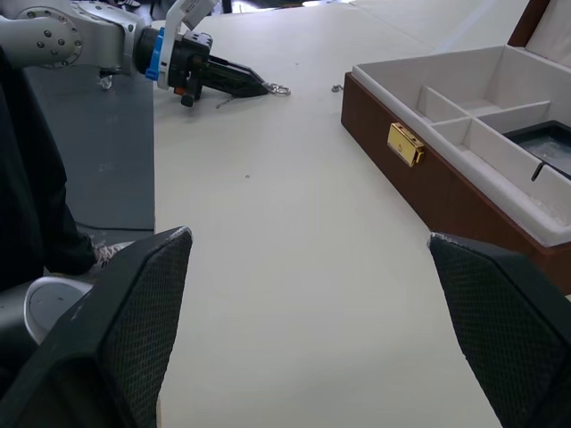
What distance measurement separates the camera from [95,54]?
0.346m

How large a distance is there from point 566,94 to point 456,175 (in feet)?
0.592

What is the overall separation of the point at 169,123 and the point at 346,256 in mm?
235

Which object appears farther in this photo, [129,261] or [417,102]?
[417,102]

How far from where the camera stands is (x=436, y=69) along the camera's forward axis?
327 millimetres

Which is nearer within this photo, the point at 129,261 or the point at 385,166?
the point at 129,261

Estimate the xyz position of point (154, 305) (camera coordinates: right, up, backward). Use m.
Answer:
(-0.027, -0.020, -0.073)

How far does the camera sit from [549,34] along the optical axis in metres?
0.386

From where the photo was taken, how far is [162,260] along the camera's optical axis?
0.079 metres

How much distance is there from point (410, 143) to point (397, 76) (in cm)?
12.2

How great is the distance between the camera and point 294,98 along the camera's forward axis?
1.263 ft

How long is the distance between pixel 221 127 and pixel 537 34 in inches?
14.74

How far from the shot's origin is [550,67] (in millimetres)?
298

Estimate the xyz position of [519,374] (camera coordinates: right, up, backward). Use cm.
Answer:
(4.5, -3.1, -6.6)

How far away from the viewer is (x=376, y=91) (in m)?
0.272

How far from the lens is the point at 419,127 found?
0.231 metres

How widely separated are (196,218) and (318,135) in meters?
0.147

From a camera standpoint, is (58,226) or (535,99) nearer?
(535,99)

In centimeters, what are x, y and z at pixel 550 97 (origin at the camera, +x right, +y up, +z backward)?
(23.3, 10.2, -30.3)

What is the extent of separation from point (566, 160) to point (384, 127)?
0.140 metres

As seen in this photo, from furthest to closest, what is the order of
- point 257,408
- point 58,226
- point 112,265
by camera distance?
point 58,226, point 257,408, point 112,265

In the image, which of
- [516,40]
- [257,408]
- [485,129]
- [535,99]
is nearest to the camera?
[257,408]

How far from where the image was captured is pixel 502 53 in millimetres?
337
